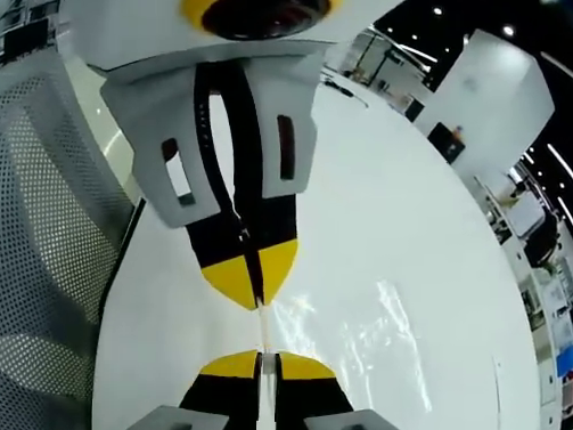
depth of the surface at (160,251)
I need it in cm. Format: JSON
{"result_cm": 17.4}

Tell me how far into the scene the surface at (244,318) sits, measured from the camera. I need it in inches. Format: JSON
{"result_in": 6.7}

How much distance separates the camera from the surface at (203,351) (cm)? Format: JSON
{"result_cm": 14.0}

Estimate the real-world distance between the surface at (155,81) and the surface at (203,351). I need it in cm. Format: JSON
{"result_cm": 16.2}

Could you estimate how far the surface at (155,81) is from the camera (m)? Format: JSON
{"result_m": 0.065}

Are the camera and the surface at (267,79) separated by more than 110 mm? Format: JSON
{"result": false}

